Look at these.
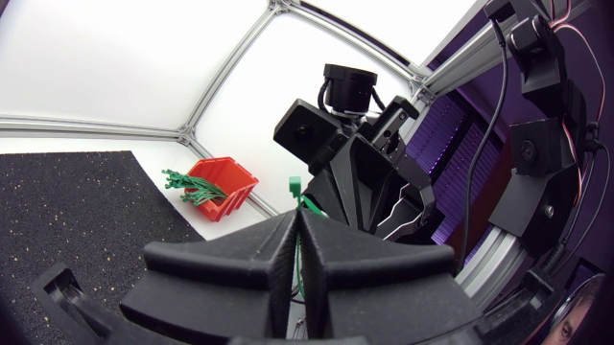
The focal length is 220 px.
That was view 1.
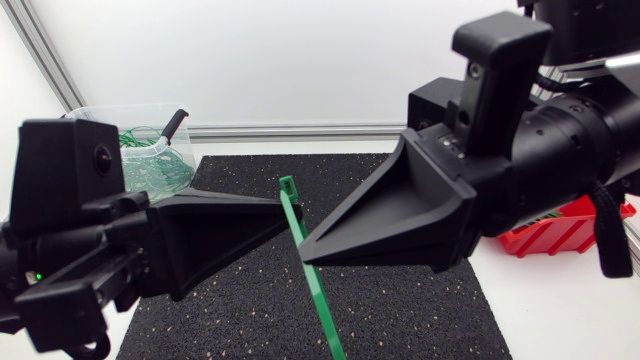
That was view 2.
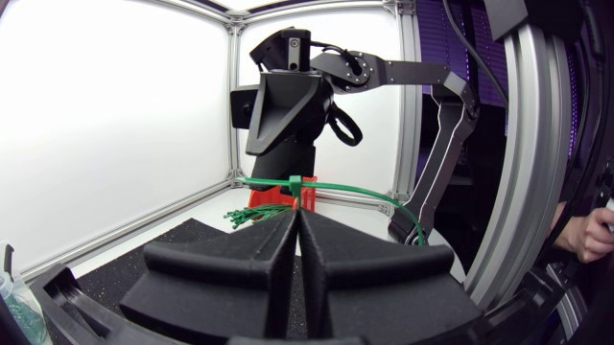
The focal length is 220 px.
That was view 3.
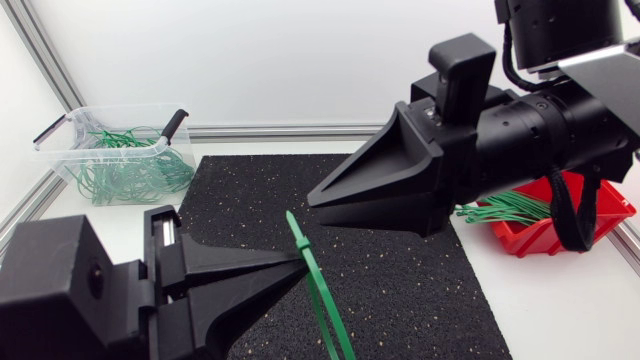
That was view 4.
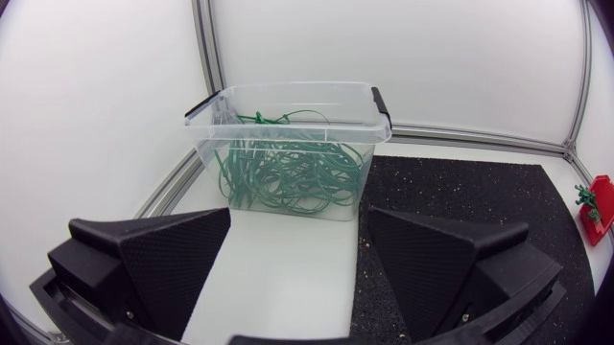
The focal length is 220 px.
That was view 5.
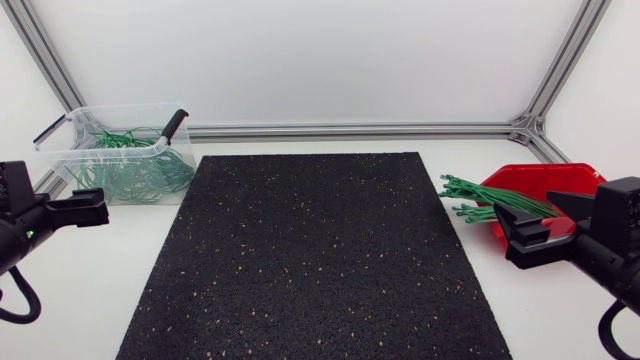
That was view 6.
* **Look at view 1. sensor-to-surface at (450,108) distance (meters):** 2.246
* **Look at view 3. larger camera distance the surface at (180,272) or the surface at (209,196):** surface at (209,196)
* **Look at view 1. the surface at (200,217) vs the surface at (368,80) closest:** surface at (368,80)
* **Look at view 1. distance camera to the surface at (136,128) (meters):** 0.608
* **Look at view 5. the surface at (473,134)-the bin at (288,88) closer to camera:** bin at (288,88)
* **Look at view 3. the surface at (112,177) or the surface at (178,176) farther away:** surface at (178,176)
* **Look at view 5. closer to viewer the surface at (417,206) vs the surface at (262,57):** surface at (417,206)
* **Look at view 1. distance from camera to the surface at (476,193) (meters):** 2.050
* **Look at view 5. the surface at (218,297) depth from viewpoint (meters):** 0.233
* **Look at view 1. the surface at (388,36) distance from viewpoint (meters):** 0.624
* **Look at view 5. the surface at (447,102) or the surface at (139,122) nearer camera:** surface at (139,122)
